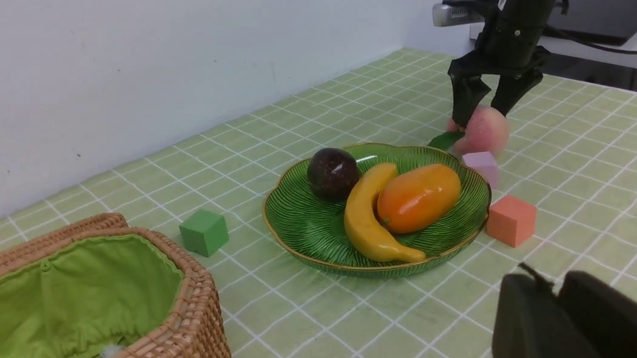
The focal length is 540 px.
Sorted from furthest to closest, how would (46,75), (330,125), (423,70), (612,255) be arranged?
(423,70) > (330,125) > (46,75) > (612,255)

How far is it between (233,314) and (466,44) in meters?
1.001

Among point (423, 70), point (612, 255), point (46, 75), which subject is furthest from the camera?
point (423, 70)

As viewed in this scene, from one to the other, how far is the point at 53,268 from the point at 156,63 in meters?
0.446

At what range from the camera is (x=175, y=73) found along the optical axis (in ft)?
2.714

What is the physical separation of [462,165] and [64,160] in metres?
0.534

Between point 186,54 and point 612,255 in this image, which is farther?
point 186,54

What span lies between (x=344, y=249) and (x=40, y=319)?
29.1cm

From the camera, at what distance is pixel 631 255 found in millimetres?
555

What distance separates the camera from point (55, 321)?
0.442m

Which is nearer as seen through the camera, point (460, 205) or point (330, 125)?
point (460, 205)

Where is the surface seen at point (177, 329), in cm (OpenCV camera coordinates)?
(-8.7, 9.3, 34.2)

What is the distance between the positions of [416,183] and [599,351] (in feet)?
1.606

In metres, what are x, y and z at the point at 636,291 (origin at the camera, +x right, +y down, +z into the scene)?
(0.299, 0.106, 0.509)

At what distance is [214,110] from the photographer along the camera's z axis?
89.7cm

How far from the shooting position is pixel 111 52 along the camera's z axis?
0.756m

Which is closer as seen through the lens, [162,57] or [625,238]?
[625,238]

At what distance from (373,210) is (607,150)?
0.381 metres

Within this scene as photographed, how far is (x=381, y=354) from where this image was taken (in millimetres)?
467

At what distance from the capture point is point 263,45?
91.2 centimetres

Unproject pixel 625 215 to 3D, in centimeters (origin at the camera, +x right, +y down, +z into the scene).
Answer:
(34.9, 4.1, 61.5)

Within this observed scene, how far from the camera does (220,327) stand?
1.323ft

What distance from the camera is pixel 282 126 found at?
35.52 inches
